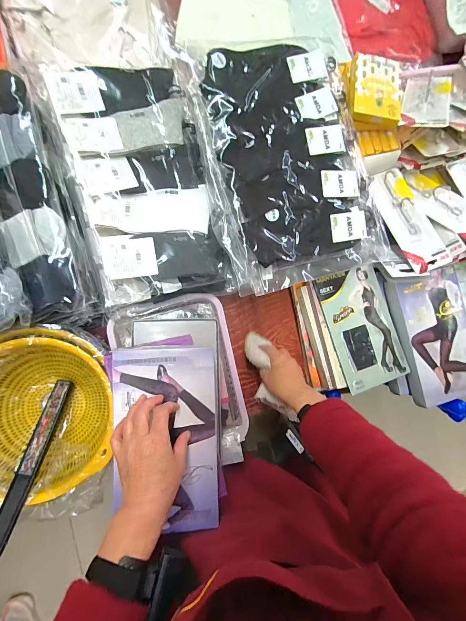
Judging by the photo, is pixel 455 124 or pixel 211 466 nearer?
pixel 211 466

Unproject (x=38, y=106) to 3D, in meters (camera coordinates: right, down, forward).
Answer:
(-0.339, -0.356, 0.521)

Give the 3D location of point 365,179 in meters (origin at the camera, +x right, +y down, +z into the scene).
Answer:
(0.257, -0.254, 0.577)

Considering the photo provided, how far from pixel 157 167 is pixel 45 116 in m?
0.215

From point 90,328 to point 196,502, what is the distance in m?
0.375

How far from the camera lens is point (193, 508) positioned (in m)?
0.443

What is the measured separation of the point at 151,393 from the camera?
1.485ft

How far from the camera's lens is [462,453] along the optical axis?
1278 mm

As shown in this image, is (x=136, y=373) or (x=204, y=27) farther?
(x=204, y=27)

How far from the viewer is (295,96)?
56.7 centimetres

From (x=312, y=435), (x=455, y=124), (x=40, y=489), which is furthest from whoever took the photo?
(x=455, y=124)

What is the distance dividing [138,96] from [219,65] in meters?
0.157

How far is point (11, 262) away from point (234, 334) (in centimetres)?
42.8

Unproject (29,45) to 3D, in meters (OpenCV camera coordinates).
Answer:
(-0.438, -0.569, 0.642)

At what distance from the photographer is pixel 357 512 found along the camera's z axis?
0.326 metres

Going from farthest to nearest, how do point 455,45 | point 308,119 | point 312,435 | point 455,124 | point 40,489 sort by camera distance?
point 455,45 → point 455,124 → point 308,119 → point 40,489 → point 312,435

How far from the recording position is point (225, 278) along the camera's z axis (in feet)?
1.940

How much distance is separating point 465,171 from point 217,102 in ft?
1.827

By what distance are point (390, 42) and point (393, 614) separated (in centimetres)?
114.2

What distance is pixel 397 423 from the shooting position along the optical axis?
1.336 meters

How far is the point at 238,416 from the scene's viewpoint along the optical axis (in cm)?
59.1

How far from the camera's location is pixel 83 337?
1.685 feet

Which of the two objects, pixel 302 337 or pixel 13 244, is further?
pixel 302 337
